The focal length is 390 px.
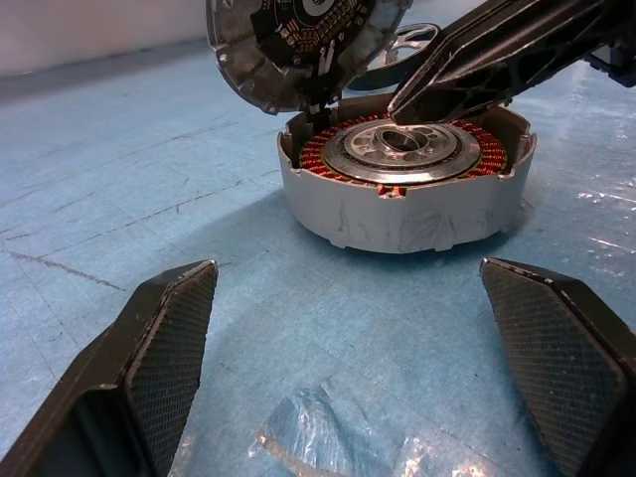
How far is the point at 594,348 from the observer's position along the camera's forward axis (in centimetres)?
6.4

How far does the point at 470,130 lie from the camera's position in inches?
6.30

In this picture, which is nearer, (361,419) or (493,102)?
(361,419)

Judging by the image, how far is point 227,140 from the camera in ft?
0.816

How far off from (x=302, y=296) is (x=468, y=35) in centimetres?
9.6

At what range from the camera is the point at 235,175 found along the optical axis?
20.7 centimetres

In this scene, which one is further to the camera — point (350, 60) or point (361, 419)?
point (350, 60)

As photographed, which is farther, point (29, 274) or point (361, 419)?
point (29, 274)

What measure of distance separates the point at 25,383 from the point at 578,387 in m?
0.140

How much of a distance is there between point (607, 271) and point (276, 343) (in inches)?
4.31

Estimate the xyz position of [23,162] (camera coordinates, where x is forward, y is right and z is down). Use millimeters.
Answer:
(252, -192, -51)

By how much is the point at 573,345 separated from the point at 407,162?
0.088m

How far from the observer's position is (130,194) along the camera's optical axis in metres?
0.201

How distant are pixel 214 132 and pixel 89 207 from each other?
3.85 inches

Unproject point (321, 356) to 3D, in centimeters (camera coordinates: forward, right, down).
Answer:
(11.3, 0.1, 3.3)

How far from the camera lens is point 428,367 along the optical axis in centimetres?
10.7

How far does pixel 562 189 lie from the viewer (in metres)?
0.169

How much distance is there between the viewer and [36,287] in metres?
0.148

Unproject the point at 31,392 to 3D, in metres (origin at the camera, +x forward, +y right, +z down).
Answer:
(0.111, -0.082, 0.043)

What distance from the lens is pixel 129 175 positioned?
0.220 meters

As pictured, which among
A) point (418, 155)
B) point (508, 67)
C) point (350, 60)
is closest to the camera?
point (508, 67)

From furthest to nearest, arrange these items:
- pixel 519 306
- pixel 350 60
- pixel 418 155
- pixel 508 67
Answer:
pixel 350 60
pixel 418 155
pixel 508 67
pixel 519 306

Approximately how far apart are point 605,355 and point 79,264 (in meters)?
0.171
